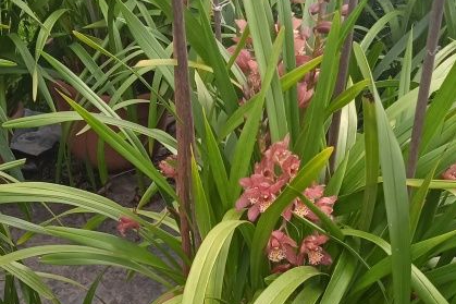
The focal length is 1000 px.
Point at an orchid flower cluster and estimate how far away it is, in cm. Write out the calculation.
Pixel: (267, 194)
Endpoints: (265, 150), (306, 263)
Apparent size = sqrt((306 - 265)**2 + (263 - 150)**2) = 120 px
Actual size ~ 13.5 cm
Distance = focal length * actual size / apparent size = 1000 * 13.5 / 120 = 112.5 cm
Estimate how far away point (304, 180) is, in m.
1.104
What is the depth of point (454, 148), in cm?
127.0
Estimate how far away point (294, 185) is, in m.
1.103
